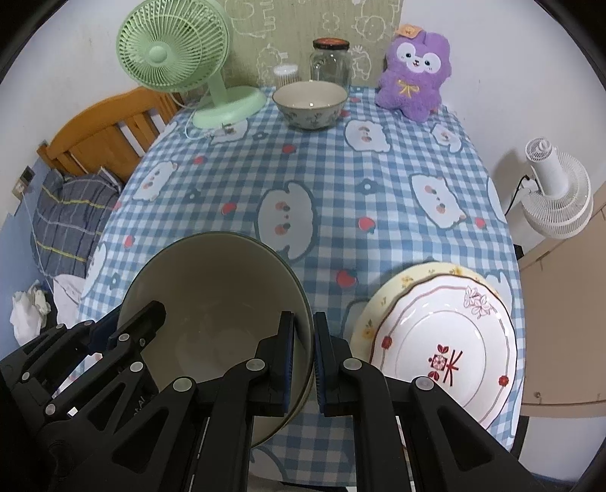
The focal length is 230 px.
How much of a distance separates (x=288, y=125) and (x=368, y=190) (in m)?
0.21

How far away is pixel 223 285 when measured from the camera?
153mm

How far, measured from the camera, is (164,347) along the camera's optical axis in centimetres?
13.7

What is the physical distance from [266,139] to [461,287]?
0.37 m

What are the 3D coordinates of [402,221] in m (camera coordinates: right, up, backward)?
(0.134, 0.050, -0.285)

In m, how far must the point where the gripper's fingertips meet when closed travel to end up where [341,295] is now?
0.13

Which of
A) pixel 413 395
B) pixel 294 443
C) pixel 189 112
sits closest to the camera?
pixel 413 395

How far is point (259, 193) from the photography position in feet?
1.05

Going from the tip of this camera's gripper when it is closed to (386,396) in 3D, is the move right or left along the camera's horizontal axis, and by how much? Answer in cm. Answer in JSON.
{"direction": "right", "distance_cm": 2.5}

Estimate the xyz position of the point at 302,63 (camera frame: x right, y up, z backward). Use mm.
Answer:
(2, 457, -400)

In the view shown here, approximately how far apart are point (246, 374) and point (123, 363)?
0.07 metres

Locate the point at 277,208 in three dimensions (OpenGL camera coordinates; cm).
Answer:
(-3.1, 6.9, -30.6)

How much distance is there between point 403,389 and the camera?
67 mm

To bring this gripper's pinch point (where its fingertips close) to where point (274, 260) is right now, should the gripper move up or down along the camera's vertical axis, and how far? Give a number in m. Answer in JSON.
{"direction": "up", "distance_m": 0.036}

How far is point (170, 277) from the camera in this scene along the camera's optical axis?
141mm

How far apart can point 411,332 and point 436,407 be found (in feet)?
0.55

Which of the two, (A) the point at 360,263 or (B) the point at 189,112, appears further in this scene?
(B) the point at 189,112

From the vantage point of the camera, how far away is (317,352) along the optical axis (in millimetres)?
88

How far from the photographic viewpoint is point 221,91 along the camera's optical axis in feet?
1.25

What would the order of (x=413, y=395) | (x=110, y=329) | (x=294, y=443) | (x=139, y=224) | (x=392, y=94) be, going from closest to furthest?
(x=413, y=395) → (x=110, y=329) → (x=294, y=443) → (x=139, y=224) → (x=392, y=94)

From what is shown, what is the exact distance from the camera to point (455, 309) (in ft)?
0.67

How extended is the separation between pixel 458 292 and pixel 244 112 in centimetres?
48.2

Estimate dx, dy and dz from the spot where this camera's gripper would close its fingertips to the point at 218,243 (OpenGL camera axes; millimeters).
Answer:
(-53, 47, -10)

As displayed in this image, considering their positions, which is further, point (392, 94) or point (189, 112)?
point (189, 112)

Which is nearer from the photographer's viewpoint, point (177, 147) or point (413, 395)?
point (413, 395)

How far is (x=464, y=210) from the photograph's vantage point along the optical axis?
0.29 metres

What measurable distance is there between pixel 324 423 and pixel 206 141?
0.49 meters
